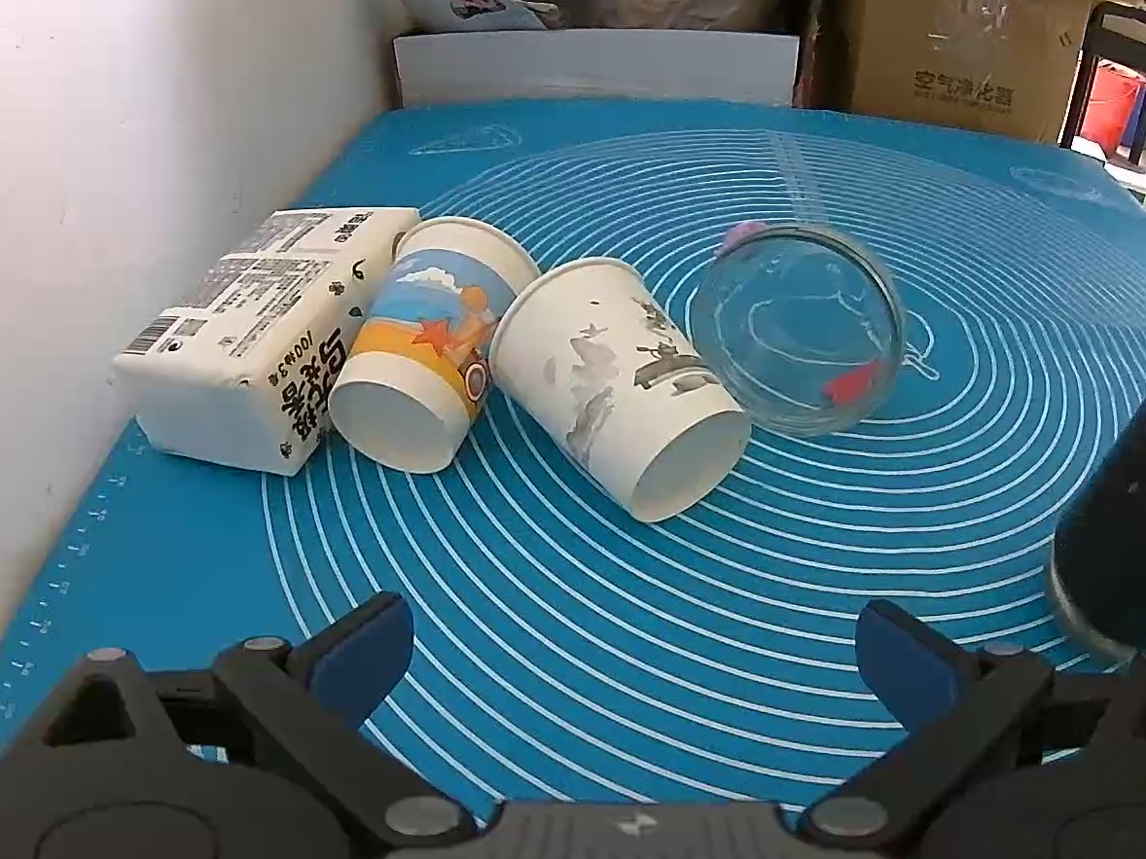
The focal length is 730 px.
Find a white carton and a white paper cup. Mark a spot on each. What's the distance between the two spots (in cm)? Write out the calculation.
White carton: pixel (230, 377), depth ≈ 22.4 cm
White paper cup: pixel (587, 351), depth ≈ 23.4 cm
Difference in the image plane ≈ 12.6 cm
Depth difference = 23.4 - 22.4 = 1.0 cm
Straight-line distance = sqrt(difference in the image plane^2 + depth difference^2) = sqrt(12.6^2 + 1.0^2) = 12.6 cm
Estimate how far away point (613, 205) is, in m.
0.429
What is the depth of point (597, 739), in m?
0.194
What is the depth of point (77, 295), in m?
0.248
